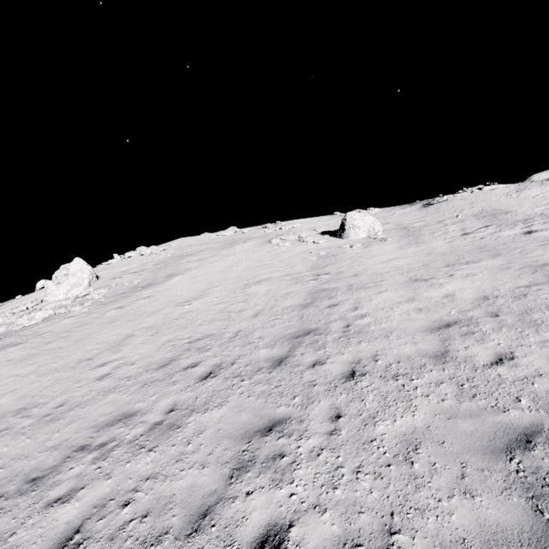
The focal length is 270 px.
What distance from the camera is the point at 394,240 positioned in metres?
19.8

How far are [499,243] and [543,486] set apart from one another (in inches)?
574

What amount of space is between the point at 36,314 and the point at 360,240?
22.8 meters

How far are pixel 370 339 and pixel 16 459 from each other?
30.5 ft

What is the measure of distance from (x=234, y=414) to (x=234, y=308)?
7.21 metres

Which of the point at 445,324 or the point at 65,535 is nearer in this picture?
the point at 65,535

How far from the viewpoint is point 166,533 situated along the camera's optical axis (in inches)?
156

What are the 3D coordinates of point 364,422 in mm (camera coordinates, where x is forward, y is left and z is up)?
(5125, -1690, -2763)

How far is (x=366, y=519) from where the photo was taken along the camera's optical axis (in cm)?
356

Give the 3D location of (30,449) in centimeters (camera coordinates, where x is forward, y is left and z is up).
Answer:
(664, 591, -423)

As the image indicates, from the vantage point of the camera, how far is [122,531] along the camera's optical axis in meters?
4.16

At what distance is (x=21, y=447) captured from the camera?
6793 mm

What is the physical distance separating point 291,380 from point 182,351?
16.2ft

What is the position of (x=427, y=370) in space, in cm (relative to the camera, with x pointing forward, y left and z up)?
(616, -344, -215)

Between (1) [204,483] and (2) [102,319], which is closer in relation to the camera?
(1) [204,483]

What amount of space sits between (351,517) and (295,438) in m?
1.62

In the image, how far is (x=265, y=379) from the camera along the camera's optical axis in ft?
23.7

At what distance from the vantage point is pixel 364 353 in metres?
7.38

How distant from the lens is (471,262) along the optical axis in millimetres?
12500

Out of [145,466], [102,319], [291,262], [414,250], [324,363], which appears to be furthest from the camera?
[291,262]

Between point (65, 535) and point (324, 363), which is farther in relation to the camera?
point (324, 363)

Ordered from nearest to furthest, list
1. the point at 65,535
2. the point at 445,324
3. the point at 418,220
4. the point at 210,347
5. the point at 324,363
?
the point at 65,535 < the point at 324,363 < the point at 445,324 < the point at 210,347 < the point at 418,220

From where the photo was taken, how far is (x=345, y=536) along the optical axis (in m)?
3.43
